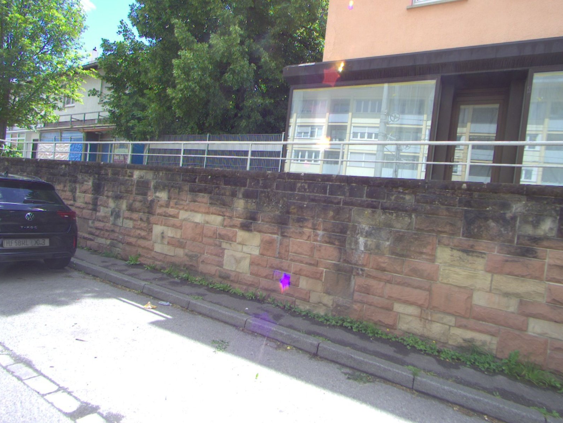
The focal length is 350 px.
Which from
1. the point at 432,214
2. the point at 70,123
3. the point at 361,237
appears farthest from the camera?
the point at 70,123

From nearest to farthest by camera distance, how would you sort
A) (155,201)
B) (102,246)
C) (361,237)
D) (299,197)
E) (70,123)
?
1. (361,237)
2. (299,197)
3. (155,201)
4. (102,246)
5. (70,123)

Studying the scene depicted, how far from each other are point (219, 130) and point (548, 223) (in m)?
8.37

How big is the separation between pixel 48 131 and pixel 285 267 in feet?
78.4

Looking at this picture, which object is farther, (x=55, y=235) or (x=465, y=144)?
(x=55, y=235)

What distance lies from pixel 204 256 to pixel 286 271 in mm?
1629

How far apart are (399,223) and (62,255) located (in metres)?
5.30

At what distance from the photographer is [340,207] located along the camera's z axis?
14.7 ft

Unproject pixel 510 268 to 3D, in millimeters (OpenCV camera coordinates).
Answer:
(2351, 561, 3491)

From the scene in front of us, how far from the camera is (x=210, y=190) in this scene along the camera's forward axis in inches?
225

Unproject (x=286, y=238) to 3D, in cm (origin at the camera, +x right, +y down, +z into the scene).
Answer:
(7, 38, 493)

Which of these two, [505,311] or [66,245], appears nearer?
[505,311]

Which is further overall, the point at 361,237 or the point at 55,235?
the point at 55,235

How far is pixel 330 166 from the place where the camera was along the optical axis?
7937mm

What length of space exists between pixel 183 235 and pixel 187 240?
112 mm

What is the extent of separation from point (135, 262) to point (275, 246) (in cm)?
317

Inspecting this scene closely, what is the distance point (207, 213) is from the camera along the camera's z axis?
579 centimetres

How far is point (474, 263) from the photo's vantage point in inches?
144

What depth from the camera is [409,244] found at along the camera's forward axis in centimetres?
401

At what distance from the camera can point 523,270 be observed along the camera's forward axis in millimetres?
3419

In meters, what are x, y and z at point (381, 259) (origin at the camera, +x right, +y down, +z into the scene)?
(1.21, 0.57, 4.17)

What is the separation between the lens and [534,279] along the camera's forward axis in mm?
3371

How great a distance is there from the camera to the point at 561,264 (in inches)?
127
